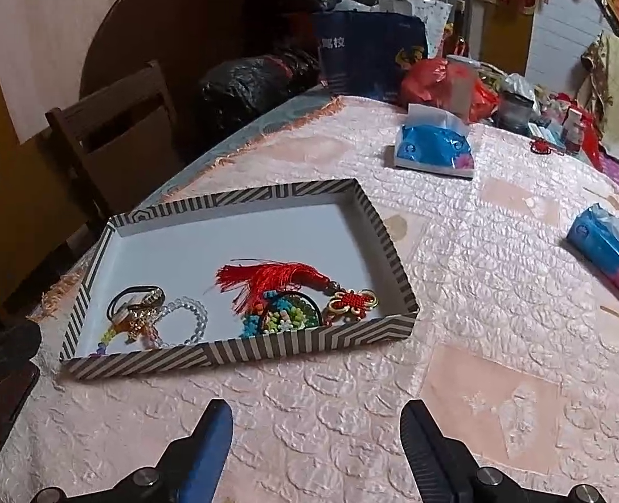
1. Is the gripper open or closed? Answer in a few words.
It is open.
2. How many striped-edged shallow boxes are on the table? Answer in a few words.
Just one.
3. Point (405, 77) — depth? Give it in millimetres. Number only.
784
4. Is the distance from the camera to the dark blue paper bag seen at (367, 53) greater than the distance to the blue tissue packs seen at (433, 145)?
Yes.
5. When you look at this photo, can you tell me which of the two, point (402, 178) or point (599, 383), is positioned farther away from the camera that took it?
point (402, 178)
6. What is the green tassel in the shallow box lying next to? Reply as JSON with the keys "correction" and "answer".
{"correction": "The tassel is red, not green.", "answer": "It is lying next to colourful beaded jewellery."}
